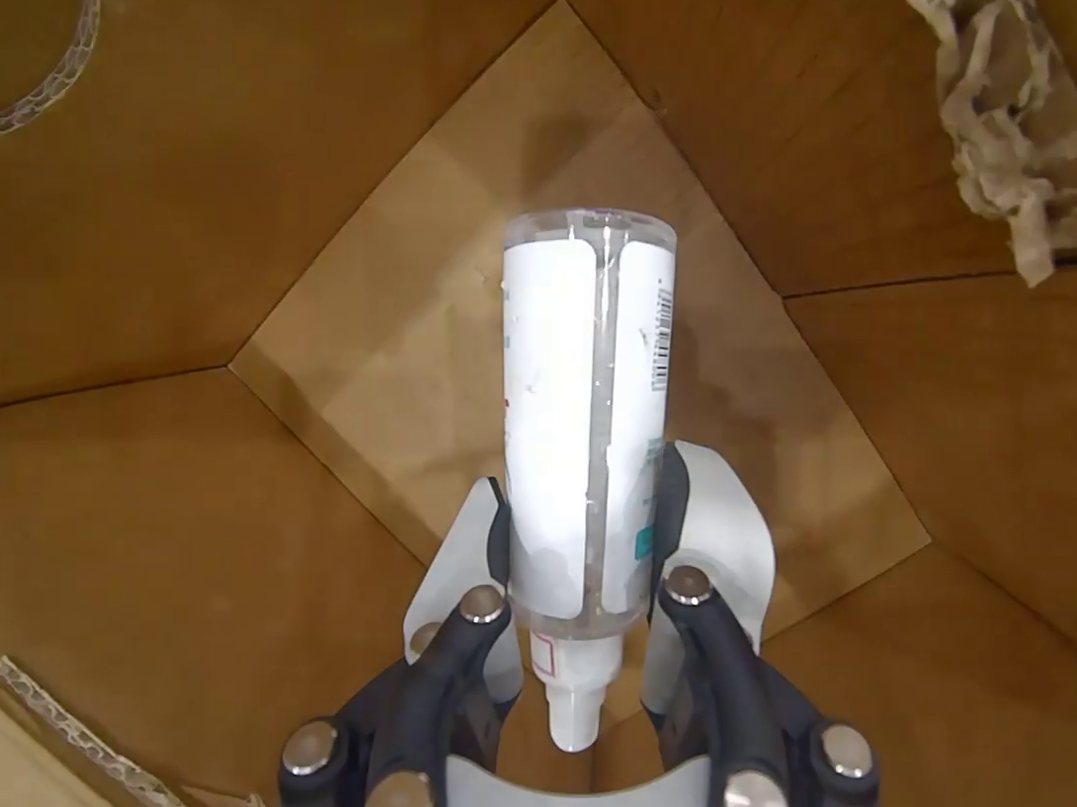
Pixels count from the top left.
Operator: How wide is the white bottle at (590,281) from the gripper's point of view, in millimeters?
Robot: 34 mm
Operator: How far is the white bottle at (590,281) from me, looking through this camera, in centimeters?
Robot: 9 cm
